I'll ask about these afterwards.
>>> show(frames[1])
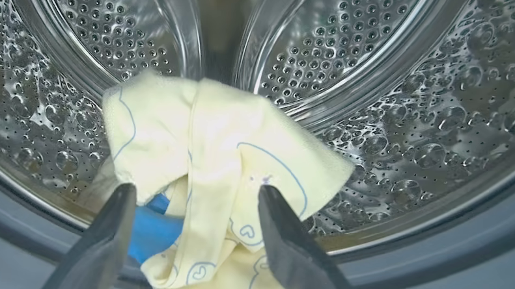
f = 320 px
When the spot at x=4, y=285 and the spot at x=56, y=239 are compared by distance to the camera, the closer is the spot at x=4, y=285.
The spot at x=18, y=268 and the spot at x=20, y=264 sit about 0.1 in from each other.
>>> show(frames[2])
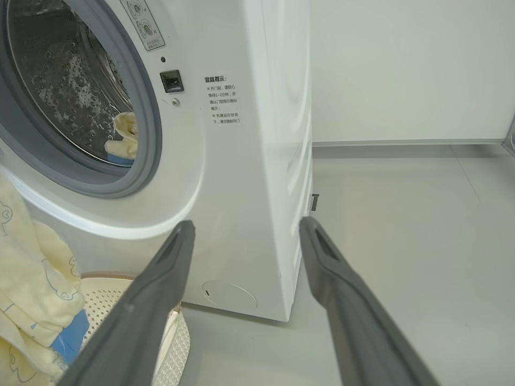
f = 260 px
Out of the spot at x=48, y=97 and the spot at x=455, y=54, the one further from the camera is the spot at x=455, y=54.
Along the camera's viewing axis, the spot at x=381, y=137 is 31.9 in out.
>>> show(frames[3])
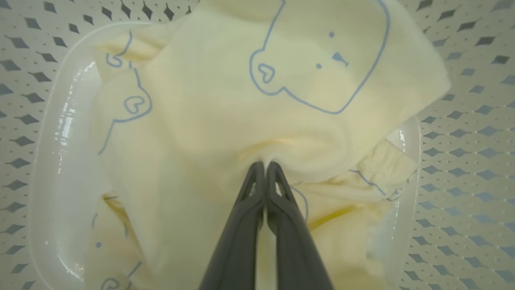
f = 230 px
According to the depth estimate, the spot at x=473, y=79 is 4.6 in from the camera.
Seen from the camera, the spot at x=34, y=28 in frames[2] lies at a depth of 18.2 in.
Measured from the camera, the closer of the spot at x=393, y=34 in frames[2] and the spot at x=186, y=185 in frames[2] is the spot at x=186, y=185 in frames[2].
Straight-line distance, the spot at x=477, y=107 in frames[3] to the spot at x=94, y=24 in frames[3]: 9.1 in.
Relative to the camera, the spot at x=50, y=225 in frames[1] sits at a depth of 7.2 in.
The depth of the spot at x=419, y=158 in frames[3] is 6.5 in.
